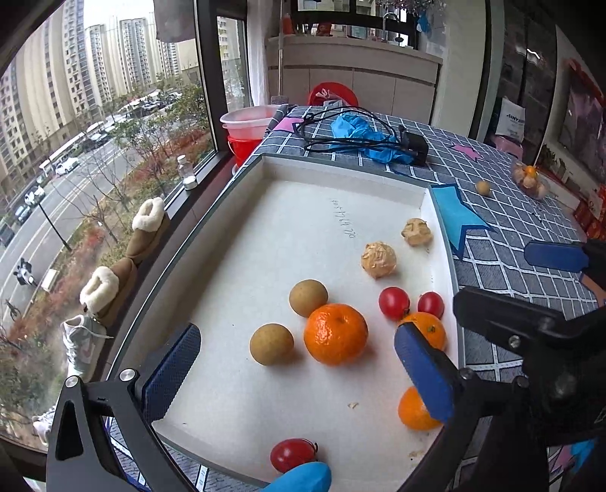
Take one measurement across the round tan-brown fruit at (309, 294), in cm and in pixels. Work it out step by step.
Actual size ≈ 2.5 cm
Opposite edges: (292, 308), (322, 285)
Size in pixels = sqrt((322 - 292)^2 + (308 - 285)^2) = 38 px
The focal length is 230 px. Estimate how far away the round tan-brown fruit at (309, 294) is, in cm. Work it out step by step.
Distance from the camera = focal length * actual size / size in pixels = 230 * 2.5 / 38 = 15.1 cm
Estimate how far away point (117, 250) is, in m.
0.71
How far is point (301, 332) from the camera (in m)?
0.16
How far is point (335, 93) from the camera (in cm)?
106.2
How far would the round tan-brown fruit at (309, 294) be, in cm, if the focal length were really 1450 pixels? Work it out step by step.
Distance from the camera = focal length * actual size / size in pixels = 1450 * 2.5 / 38 = 95.4 cm
